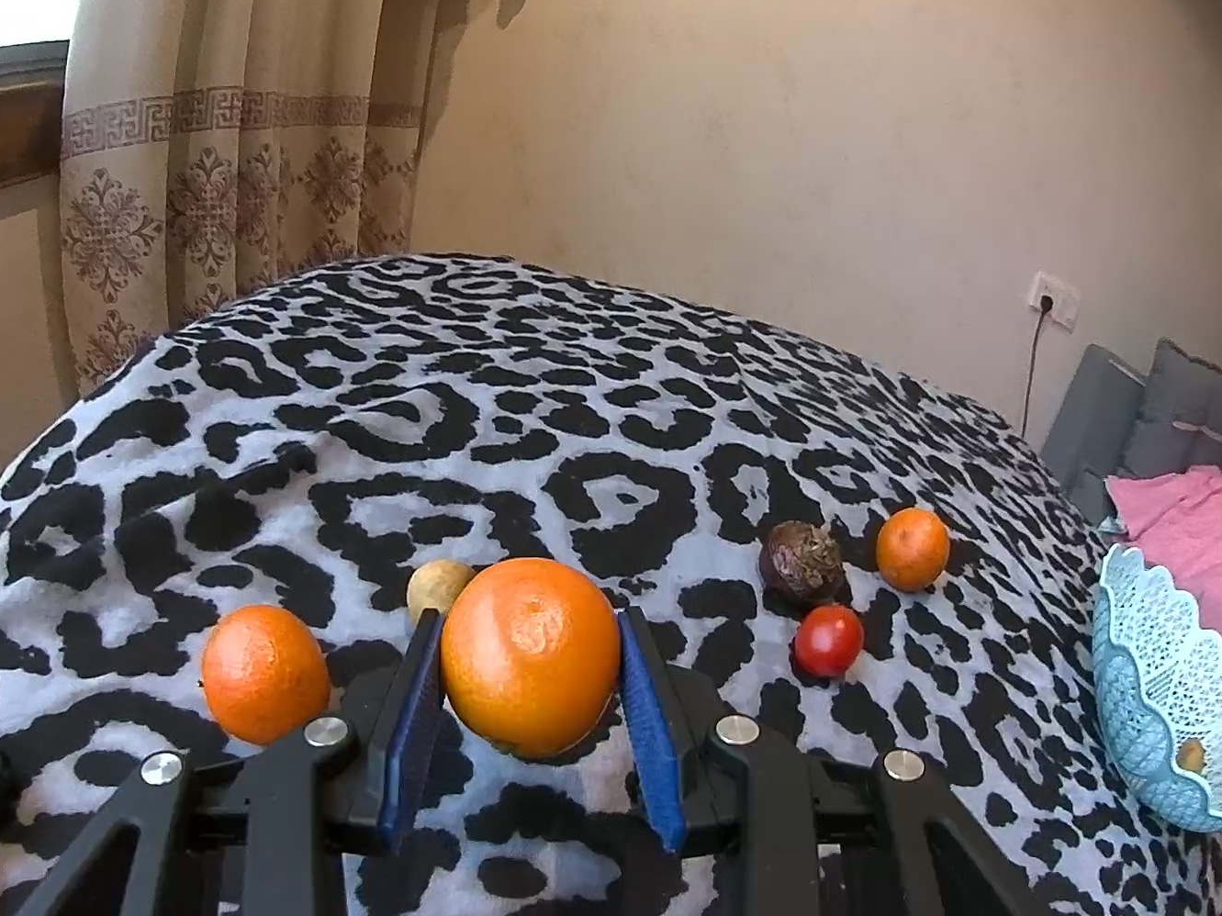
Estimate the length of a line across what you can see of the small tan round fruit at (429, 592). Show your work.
Real span ≈ 2.2 cm
Edge pixels: (411, 618), (453, 561)
Apparent span = √((453 − 411)² + (618 − 561)²) = 71 px
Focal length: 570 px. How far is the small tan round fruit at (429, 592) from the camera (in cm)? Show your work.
Depth = focal length × real span ÷ apparent span = 570 × 2.2 ÷ 71 = 17.7 cm
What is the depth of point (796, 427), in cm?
33.8
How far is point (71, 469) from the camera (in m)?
0.184
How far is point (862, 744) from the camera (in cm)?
16.3
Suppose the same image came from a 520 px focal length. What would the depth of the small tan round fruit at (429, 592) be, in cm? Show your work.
Depth = focal length × real span ÷ apparent span = 520 × 2.2 ÷ 71 = 16.1 cm
